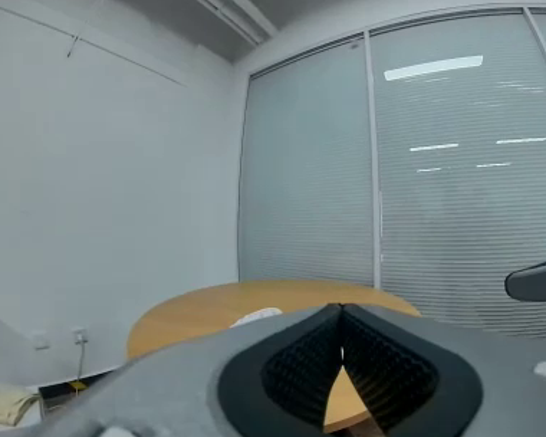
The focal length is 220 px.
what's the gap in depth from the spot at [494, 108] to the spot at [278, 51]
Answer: 1.07 meters
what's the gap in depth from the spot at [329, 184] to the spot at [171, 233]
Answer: 0.32 meters
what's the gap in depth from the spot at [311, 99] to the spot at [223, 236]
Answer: 0.46 meters
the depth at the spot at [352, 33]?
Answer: 1.22 meters
